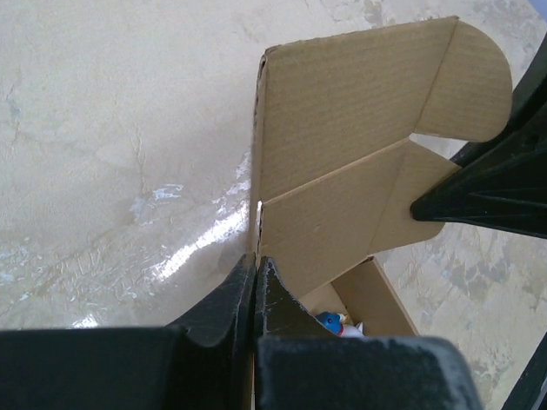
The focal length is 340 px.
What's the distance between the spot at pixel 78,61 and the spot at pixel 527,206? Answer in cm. 34.6 cm.
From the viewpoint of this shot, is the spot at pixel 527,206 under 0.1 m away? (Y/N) N.
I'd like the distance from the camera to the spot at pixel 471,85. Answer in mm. 159 mm.
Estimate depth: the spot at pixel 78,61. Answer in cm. 29.0 cm.
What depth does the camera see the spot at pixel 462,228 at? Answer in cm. 35.6 cm.
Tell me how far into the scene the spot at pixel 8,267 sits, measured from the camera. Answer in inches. 9.2 in.
